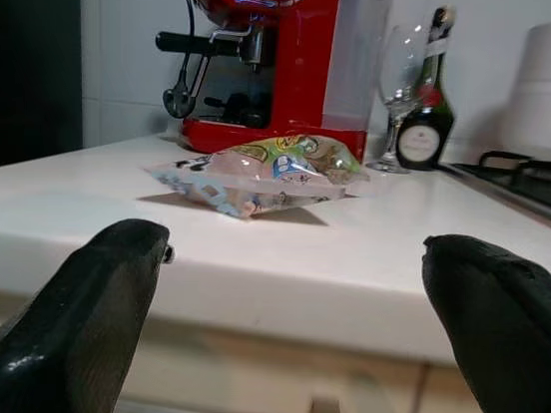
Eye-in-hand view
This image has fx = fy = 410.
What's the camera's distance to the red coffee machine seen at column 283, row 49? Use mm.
495

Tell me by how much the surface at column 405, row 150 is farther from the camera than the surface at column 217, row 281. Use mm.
426

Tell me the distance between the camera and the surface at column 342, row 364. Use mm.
216

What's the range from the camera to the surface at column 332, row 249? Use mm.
221

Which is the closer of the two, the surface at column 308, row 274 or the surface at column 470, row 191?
surface at column 308, row 274

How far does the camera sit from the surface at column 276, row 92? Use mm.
510

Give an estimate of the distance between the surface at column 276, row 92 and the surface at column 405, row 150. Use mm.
235

